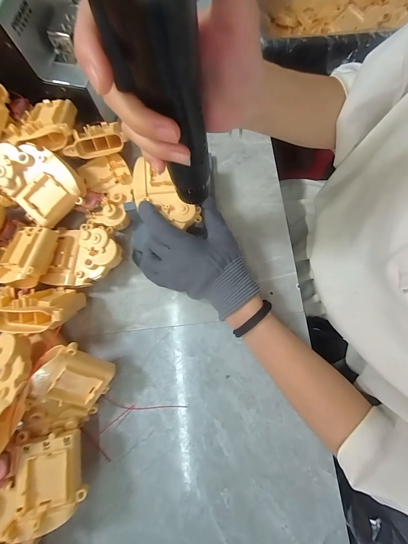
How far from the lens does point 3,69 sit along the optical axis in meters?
0.267

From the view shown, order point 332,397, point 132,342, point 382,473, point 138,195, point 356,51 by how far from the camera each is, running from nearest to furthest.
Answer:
point 382,473
point 332,397
point 138,195
point 132,342
point 356,51

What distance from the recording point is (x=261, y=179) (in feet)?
1.122

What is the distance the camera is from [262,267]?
12.83 inches

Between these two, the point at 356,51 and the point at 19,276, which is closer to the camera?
the point at 19,276

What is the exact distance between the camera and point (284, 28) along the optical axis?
0.518 m

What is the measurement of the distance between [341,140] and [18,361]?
1.271 feet

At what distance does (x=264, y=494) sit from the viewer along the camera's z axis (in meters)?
0.294

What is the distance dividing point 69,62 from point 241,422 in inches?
18.31

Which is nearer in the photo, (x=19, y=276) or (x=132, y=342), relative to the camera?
(x=19, y=276)

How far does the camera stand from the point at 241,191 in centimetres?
33.9

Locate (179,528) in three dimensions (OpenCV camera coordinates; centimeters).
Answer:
(-2.5, 26.0, 29.2)

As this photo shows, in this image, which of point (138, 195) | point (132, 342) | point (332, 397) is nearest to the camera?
point (332, 397)

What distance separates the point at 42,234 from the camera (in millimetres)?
278

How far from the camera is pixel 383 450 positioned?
0.221 meters

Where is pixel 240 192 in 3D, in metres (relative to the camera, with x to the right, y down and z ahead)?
(0.049, -0.112, 0.339)

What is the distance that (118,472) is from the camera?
298 millimetres

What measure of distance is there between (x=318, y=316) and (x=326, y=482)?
6.94 inches

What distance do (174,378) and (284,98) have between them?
0.304 meters

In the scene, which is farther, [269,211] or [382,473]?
[269,211]

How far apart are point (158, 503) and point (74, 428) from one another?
120mm

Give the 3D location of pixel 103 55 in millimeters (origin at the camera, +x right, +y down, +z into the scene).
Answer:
(-46, -99, 107)

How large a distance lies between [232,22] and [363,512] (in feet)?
1.366
